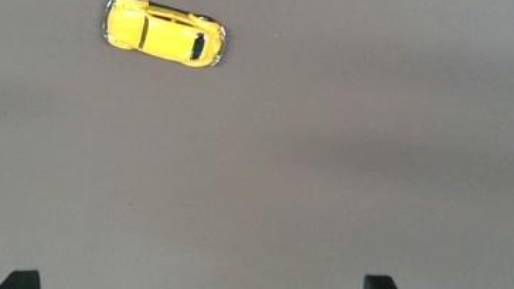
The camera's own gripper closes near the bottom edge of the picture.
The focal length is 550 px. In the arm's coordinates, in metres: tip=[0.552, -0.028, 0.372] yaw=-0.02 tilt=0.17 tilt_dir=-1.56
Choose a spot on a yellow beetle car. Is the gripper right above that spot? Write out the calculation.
Yellow beetle car: at (156, 29)
Where the gripper would land: (225, 40)
Gap right in the image ≈ -0.059 m
Gap up in the image ≈ 0.017 m
Image right, in the arm's axes = (cos(yaw), sin(yaw)) = (cos(-0.02), sin(-0.02)) = (1.000, -0.020)
Image up, in the arm's axes = (-sin(yaw), cos(yaw)) = (0.020, 1.000)
Move = gap right × image right + gap up × image up = -0.059 × (1.000, -0.020) + 0.017 × (0.020, 1.000) = (-0.059, 0.018) m
Target = tip + move = (0.552, -0.028) + (-0.059, 0.018) = (0.493, -0.010) m
Distance to move = √((-0.059)² + 0.018²) = 0.062 m
Lined up (within 0.02 m)? 0.062 ≥ 0.02, so no
